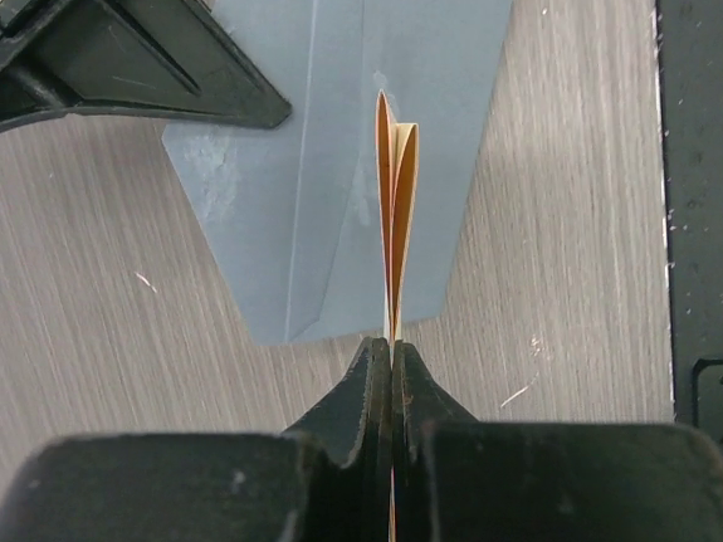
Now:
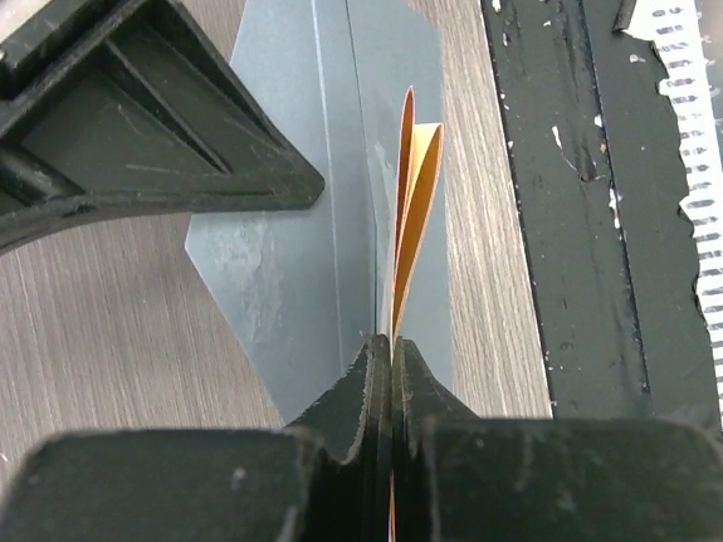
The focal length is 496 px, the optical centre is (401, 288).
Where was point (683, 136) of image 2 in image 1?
out of view
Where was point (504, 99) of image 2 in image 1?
out of view
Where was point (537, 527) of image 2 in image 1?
on the gripper
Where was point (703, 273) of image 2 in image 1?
out of view
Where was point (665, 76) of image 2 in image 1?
out of view
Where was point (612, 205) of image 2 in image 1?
out of view
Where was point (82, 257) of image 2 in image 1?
hidden
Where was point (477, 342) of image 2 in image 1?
[593, 197]
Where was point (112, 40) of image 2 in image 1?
moved
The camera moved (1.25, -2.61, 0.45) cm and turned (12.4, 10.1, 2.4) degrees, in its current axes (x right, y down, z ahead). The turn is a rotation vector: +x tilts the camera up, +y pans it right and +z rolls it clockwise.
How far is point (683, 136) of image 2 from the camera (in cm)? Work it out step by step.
Match in image 1: out of view, so can't triangulate
Depth by eye ≈ 30.3 cm
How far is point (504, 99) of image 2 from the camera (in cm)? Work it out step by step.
Match in image 1: out of view, so can't triangulate
Depth by eye ≈ 31.1 cm
